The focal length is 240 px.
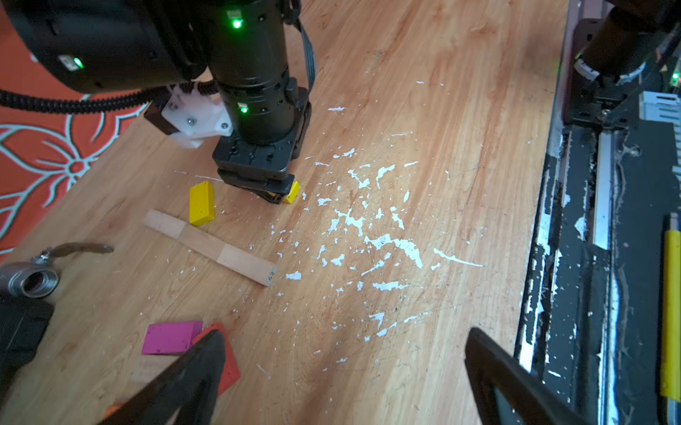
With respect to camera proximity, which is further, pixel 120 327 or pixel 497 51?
pixel 497 51

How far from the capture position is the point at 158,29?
12.2 cm

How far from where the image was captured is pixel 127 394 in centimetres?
26.4

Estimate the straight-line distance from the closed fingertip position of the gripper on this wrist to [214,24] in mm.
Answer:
168

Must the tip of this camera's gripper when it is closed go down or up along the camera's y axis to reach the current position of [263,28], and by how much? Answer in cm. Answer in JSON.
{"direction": "up", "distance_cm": 15.2}

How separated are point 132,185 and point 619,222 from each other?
2.197 ft

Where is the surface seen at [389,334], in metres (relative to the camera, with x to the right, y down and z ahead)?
(0.045, 0.122, 0.241)

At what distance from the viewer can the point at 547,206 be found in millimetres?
268

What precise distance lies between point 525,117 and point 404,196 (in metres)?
0.195

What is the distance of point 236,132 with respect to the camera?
0.216m

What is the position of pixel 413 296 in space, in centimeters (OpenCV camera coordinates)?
(7.3, 9.0, 25.2)

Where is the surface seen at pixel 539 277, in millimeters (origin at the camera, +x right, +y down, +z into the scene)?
(196, 68, 239)

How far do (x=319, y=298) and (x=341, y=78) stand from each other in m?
0.349

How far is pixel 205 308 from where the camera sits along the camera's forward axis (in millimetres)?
289

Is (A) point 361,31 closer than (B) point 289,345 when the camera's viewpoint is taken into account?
No

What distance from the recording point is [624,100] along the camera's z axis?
29.4 centimetres

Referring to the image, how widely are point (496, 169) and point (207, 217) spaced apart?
0.388 metres

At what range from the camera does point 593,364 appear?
202mm

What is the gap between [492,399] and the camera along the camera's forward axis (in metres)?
0.080

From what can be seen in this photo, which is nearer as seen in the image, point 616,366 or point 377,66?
point 616,366

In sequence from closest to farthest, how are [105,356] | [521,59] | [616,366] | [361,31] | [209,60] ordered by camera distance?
1. [209,60]
2. [616,366]
3. [105,356]
4. [521,59]
5. [361,31]

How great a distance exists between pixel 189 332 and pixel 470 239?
0.329 metres

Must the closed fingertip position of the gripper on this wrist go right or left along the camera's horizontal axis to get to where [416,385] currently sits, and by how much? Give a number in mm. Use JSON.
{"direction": "right", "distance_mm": 66}

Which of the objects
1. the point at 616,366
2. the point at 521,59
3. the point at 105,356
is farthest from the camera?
the point at 521,59

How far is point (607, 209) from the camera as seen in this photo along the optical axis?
0.828 feet

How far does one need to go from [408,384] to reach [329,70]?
1.500 ft

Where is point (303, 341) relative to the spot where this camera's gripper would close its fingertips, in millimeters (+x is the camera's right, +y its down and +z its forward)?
(-44, 85, 158)
